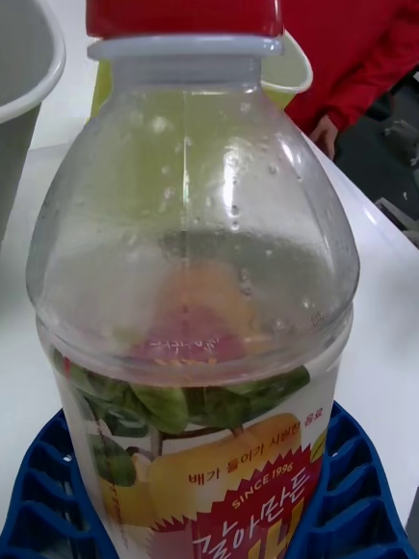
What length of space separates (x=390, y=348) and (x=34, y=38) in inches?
22.30

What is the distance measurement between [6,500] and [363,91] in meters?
1.049

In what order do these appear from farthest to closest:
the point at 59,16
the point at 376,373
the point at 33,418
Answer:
the point at 59,16 → the point at 376,373 → the point at 33,418

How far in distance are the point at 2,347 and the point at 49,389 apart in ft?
0.175

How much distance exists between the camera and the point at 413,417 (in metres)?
0.510

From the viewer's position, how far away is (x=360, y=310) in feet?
1.907

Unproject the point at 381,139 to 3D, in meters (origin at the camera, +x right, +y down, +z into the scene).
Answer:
(1.588, -1.288, 3.458)

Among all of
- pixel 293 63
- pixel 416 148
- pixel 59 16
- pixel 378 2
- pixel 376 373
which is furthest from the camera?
pixel 416 148

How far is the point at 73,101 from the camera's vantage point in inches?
20.91

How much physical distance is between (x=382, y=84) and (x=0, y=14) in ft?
3.081

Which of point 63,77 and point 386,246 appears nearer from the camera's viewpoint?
point 63,77

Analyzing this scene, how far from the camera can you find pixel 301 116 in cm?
98.3

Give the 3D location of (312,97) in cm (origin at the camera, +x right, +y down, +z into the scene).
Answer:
(26.0, -45.9, 94.4)

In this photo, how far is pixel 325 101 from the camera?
3.150 feet

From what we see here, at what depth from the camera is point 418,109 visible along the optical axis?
381.3 centimetres

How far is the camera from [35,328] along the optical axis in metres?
0.338

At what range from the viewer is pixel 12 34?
0.225m

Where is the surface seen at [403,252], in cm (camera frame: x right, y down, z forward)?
(38.3, -5.4, 74.8)

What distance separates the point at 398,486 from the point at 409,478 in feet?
0.084

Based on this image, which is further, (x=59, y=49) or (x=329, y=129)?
(x=329, y=129)

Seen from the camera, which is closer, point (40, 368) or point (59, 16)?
point (40, 368)

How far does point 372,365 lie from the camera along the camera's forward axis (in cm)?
52.7

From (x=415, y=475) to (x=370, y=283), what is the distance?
11.49 inches
